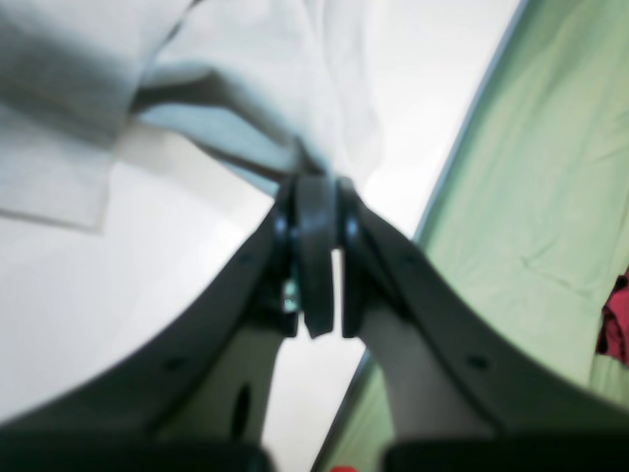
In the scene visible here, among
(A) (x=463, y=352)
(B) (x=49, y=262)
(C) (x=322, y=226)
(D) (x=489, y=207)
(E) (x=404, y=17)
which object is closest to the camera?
(A) (x=463, y=352)

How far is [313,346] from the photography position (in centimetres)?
22.5

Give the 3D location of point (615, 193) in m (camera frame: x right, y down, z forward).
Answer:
(0.308, -0.043, 0.376)

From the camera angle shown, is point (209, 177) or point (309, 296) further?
point (209, 177)

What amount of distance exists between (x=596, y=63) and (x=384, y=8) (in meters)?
0.22

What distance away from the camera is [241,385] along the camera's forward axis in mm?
74

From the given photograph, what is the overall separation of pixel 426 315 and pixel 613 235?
1.479 ft

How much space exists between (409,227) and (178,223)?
13.9cm

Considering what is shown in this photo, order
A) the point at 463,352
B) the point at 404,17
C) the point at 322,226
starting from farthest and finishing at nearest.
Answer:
the point at 404,17 > the point at 322,226 > the point at 463,352

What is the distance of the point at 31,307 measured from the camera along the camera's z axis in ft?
0.49

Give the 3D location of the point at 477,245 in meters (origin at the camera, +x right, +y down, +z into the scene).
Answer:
(0.118, 0.007, 0.273)

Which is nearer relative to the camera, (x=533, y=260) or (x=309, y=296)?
(x=309, y=296)

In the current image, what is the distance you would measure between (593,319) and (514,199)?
25.1 cm

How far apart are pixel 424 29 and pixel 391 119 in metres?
0.05

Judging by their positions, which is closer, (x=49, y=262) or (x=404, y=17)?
(x=49, y=262)

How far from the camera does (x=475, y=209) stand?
26.3 cm

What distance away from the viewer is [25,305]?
149 mm

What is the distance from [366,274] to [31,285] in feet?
0.43

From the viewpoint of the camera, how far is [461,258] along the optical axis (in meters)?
0.27

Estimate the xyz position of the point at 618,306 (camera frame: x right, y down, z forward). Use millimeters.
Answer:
(362, 83, 438)

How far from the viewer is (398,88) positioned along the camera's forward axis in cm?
20.9

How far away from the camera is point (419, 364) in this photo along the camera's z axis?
67 mm

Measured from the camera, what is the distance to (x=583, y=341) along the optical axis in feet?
1.39
